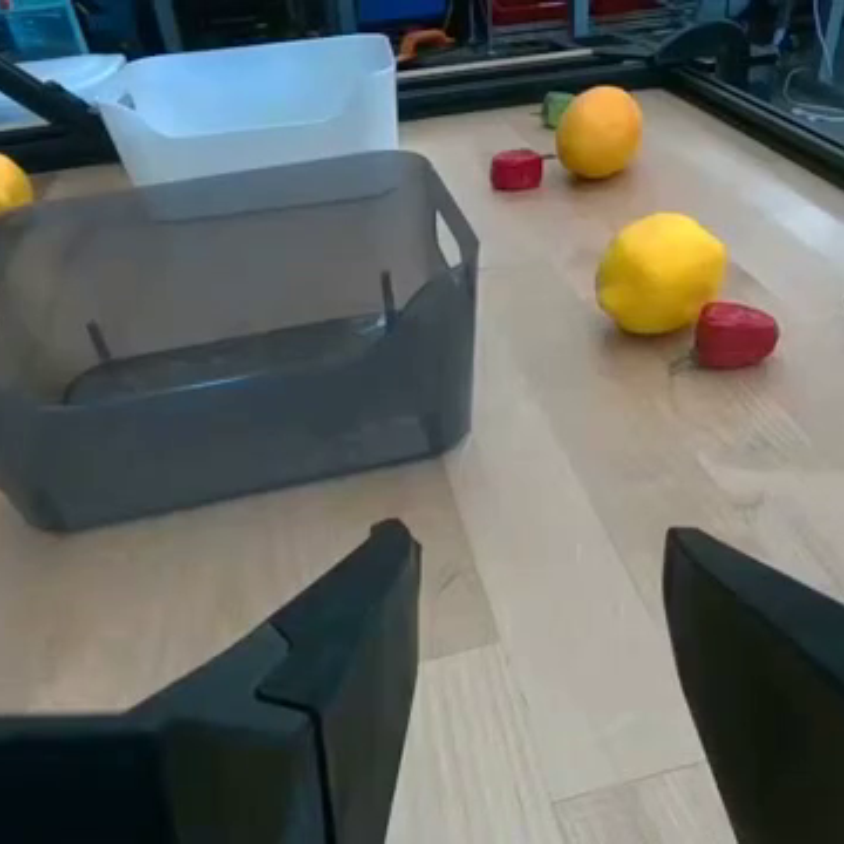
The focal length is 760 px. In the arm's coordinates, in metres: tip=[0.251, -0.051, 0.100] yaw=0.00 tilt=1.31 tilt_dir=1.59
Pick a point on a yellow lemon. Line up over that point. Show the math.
Yellow lemon: at (659, 268)
Going straight down, the gripper lands: below the image
Gap right in the image: about 0.064 m
Gap up in the image: about 0.233 m
Image right, in the arm's axes = (cos(yaw), sin(yaw)) = (cos(0.00), sin(0.00)) = (1.000, 0.000)
Image up, in the arm's axes = (-sin(yaw), cos(yaw)) = (0.000, 1.000)
Move = gap right * image right + gap up * image up = 0.064 * (1.000, 0.000) + 0.233 * (0.000, 1.000) = (0.064, 0.233) m
New position = tip + move = (0.251, -0.051) + (0.064, 0.233) = (0.315, 0.182) m
Distance to move = sqrt(0.064^2 + 0.233^2) = 0.242 m
Lined up before the move (within 0.02 m)? 0.242 >= 0.02, so no
